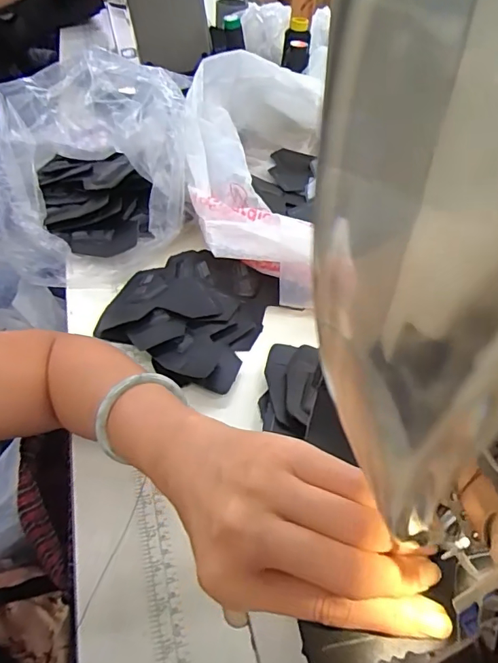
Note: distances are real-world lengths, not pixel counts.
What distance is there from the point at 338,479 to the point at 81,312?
1.349 feet

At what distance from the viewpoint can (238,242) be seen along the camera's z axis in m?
0.522

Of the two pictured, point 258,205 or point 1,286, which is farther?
point 1,286

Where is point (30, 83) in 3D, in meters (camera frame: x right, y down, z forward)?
(-0.267, -0.305, 0.571)

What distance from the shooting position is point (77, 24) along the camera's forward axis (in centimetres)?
107.9

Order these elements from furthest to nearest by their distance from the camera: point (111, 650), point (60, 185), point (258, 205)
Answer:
point (60, 185) → point (258, 205) → point (111, 650)

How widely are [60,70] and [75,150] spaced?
3.66 inches

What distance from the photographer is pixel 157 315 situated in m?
0.493

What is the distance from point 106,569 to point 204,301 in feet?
0.852

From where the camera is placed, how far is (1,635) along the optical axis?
1.589 feet

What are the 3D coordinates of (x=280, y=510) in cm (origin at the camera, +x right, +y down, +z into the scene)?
(1.2, 6.7, 18.3)

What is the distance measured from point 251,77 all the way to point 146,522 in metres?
0.592

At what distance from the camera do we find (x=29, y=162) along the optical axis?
557mm

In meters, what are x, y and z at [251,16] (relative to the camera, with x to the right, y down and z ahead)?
(0.005, -0.663, 0.959)

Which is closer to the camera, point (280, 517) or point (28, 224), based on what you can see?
point (280, 517)

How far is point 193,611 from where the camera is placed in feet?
1.168

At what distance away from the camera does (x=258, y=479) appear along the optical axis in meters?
0.191

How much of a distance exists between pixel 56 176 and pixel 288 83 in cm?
35.4

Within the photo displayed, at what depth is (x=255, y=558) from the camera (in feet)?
0.580

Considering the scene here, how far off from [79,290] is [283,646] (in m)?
0.394

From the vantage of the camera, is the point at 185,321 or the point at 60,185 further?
the point at 60,185

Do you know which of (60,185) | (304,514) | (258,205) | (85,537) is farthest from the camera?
(60,185)

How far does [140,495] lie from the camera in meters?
0.401
